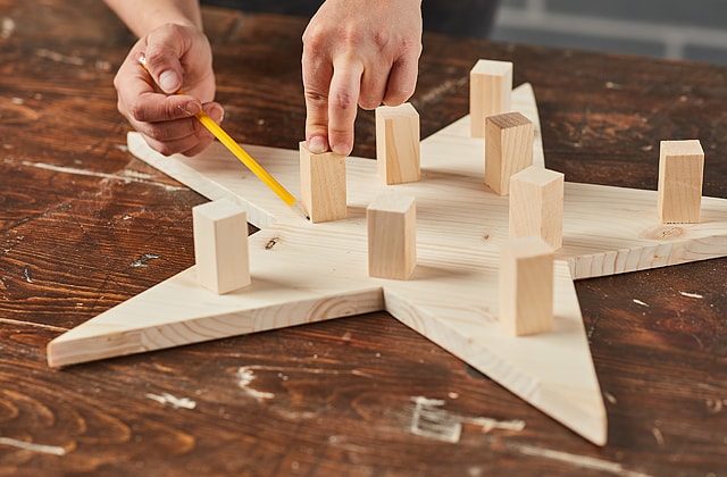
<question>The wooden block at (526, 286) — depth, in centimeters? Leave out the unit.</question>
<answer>86.8</answer>
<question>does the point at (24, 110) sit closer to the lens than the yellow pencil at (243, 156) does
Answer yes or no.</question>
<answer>No</answer>
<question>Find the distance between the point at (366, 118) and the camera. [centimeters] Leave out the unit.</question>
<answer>118.2</answer>
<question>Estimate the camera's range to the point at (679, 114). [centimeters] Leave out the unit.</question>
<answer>117.9</answer>
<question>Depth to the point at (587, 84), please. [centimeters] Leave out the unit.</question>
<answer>123.7</answer>
